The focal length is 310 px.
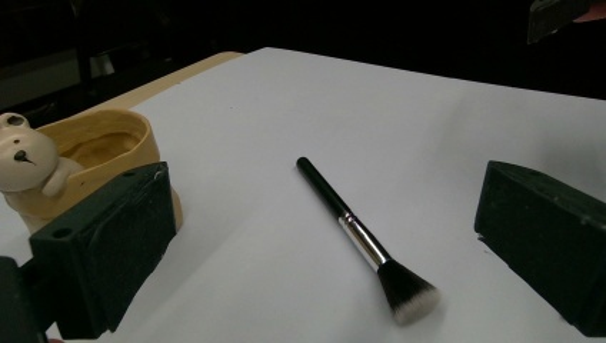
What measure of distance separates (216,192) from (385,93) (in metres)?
0.244

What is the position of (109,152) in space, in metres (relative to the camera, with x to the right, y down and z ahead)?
(-0.130, -0.013, 0.207)

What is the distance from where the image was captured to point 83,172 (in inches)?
5.82

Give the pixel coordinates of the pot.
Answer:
(107, 153)

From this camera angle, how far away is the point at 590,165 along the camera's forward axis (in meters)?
0.266

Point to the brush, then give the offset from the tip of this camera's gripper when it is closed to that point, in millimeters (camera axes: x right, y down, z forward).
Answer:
(366, 242), offset (30, 42, 82)

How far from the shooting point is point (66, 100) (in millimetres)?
893

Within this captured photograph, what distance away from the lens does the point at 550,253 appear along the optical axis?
0.066 metres

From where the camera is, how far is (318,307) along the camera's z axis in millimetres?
173

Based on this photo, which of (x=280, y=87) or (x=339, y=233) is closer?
(x=339, y=233)

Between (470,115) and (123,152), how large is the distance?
1.099ft

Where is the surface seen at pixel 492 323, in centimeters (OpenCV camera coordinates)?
(10.1, 8.1, 16.4)

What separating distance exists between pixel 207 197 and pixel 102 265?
18.6 centimetres

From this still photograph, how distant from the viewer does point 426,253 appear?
0.654ft

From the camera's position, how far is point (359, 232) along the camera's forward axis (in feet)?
0.655

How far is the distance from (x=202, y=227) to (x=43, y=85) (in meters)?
1.553

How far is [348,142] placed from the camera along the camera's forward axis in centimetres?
30.1

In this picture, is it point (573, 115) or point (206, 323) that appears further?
point (573, 115)

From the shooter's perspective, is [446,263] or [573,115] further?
[573,115]
